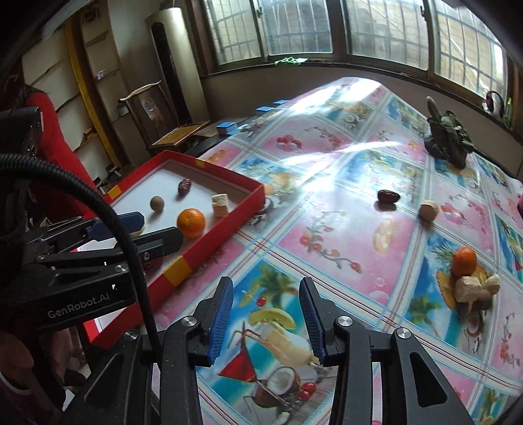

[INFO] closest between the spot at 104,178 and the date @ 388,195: The date @ 388,195.
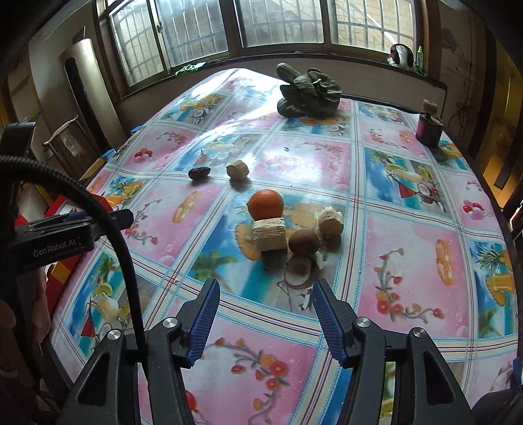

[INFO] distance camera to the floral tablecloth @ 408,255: 15.7 centimetres.
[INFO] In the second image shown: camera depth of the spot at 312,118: 36.2 centimetres.
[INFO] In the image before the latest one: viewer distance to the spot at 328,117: 34.7 centimetres.
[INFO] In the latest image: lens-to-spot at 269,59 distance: 88.7 centimetres.
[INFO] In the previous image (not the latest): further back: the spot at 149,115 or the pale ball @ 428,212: The spot at 149,115.
